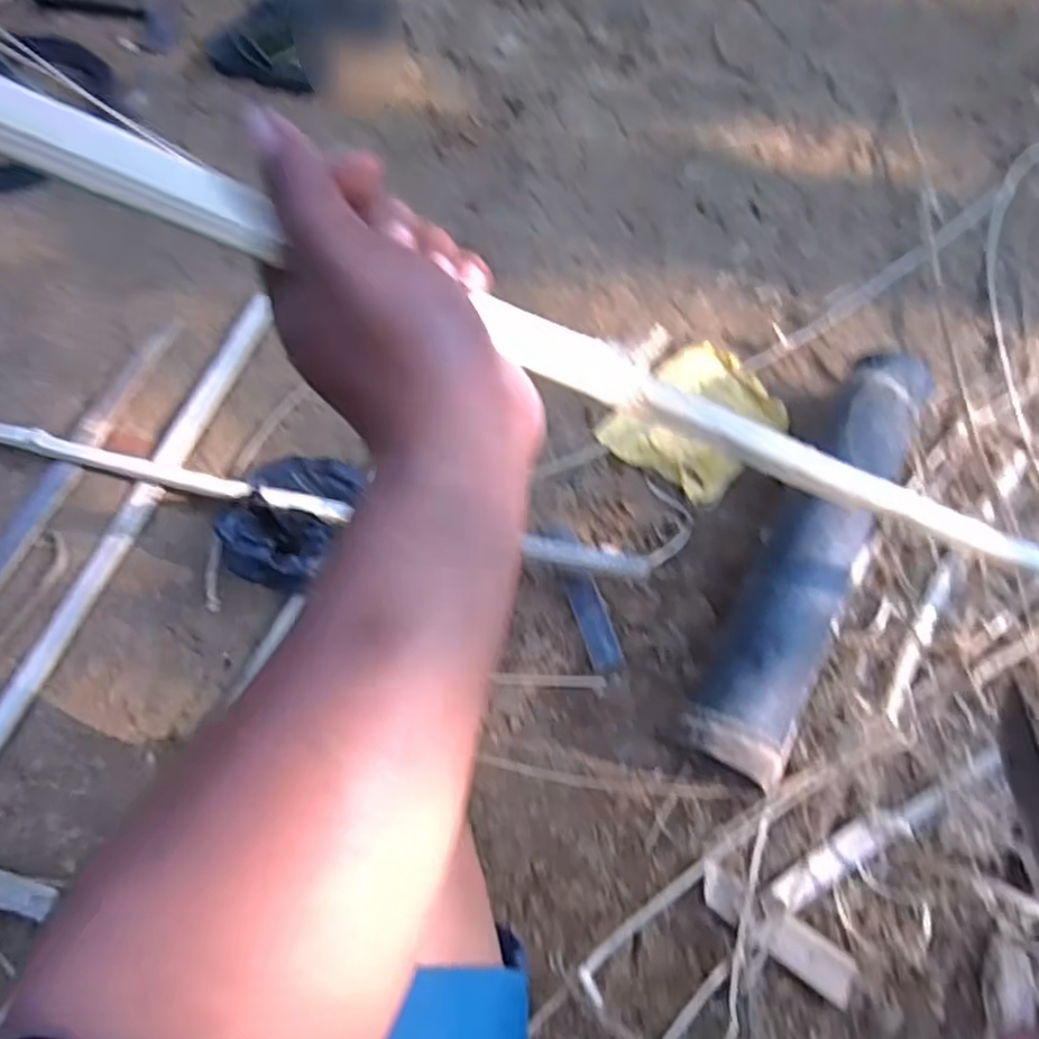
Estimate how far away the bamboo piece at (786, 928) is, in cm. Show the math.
Edge pixels: (703, 876), (853, 990)
Real size ≈ 16.4 cm
Apparent size = √((853 - 703)² + (990 - 876)²) = 188 px
Focal length ≈ 780 px
Depth = focal length · real size / apparent size = 780 · 16.4 / 188 = 68.0 cm
